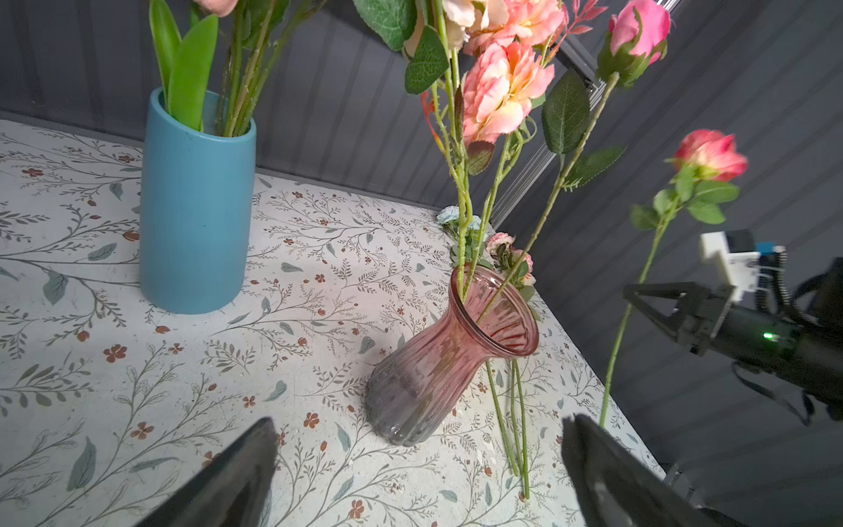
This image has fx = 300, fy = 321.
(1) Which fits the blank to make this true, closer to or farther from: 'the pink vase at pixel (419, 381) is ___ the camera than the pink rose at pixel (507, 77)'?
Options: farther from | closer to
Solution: farther from
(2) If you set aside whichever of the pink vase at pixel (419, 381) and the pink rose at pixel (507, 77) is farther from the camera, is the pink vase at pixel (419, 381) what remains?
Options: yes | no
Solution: no
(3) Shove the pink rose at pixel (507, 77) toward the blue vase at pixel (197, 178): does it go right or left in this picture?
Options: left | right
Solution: left
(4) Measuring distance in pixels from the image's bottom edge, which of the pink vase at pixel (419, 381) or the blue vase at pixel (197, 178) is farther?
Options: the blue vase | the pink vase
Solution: the blue vase
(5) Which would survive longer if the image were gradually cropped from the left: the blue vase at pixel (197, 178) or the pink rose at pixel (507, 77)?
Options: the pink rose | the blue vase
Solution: the pink rose
